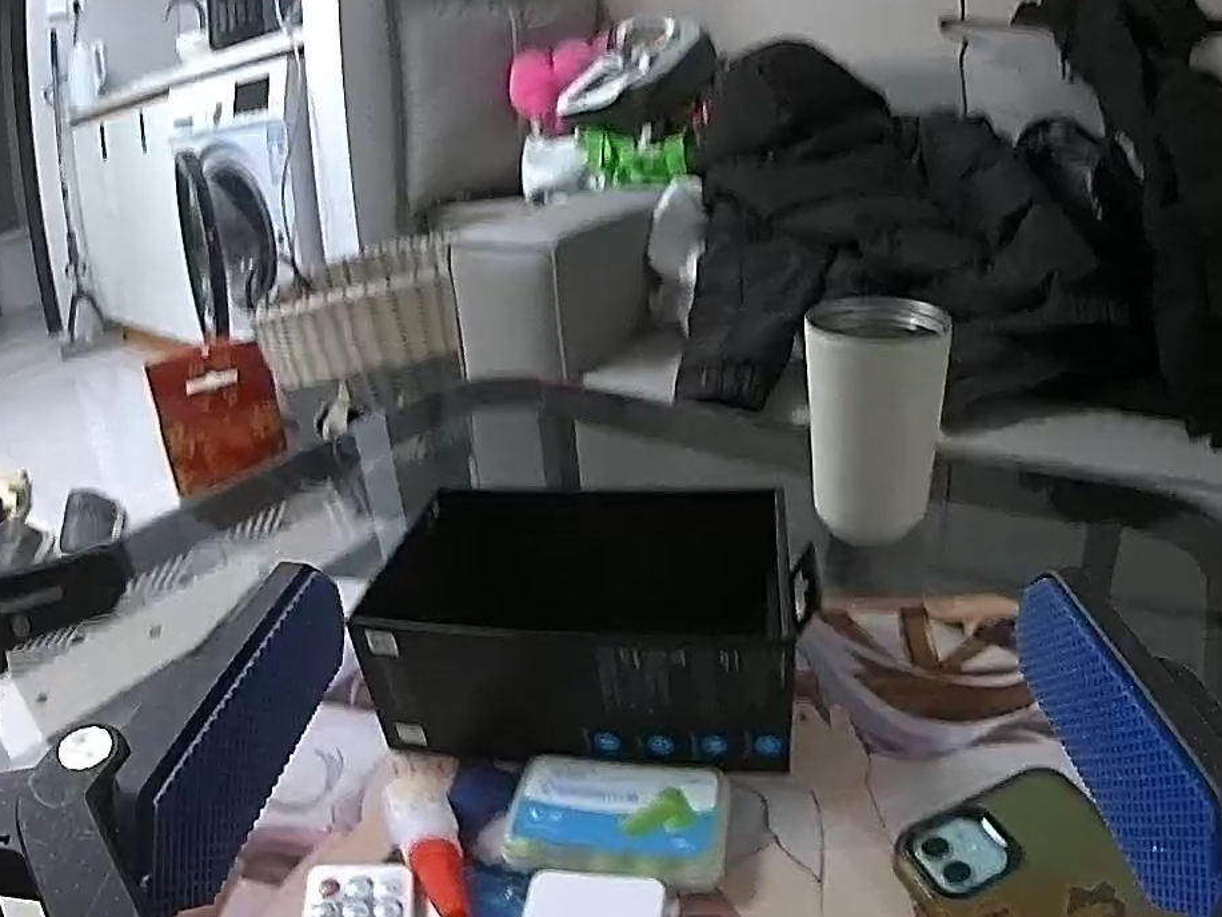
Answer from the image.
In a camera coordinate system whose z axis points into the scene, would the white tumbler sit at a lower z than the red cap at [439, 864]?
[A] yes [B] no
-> B
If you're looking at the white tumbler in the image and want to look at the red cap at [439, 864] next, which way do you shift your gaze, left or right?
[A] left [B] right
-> A
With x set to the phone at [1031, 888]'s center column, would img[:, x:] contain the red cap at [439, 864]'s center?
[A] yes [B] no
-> B
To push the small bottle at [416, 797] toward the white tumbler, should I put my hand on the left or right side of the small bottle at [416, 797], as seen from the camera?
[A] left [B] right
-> A
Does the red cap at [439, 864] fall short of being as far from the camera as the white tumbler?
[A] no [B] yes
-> B
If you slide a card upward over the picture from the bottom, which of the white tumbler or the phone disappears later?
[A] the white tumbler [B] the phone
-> A
